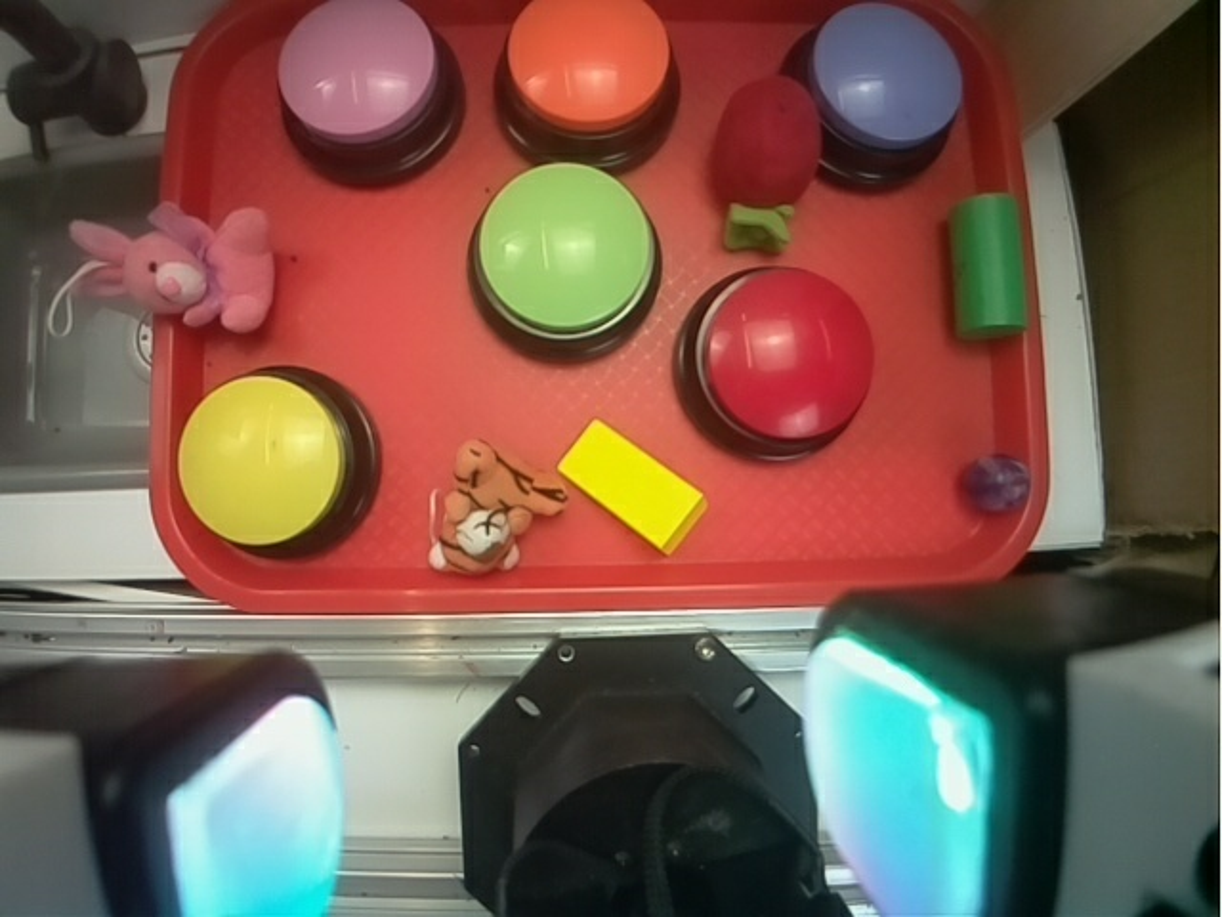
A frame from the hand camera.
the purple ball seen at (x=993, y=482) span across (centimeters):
2.9
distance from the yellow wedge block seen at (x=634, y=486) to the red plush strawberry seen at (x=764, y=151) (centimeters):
14.9
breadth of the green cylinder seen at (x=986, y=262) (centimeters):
3.2
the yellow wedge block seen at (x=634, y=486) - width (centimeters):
3.1
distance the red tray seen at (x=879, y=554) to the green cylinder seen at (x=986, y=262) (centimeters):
14.3
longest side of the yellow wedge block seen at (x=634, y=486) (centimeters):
6.4
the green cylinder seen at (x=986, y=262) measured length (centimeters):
6.6
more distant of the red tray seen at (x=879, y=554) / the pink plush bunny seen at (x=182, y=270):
red tray
